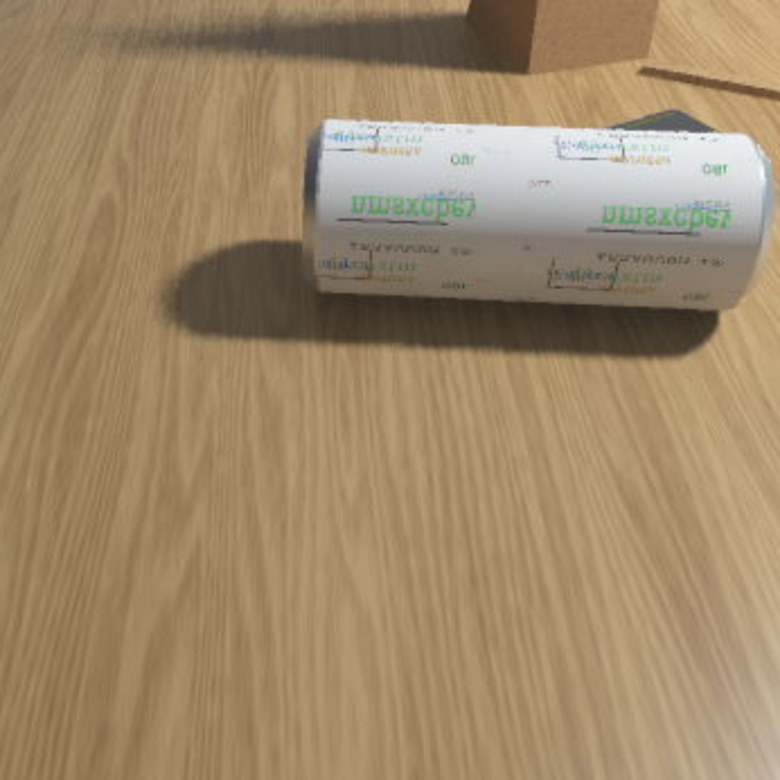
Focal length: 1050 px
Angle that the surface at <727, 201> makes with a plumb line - 44°
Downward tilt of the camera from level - 40°
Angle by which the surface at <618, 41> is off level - 90°
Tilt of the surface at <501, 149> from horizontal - 15°
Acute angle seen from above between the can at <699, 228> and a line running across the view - 1°
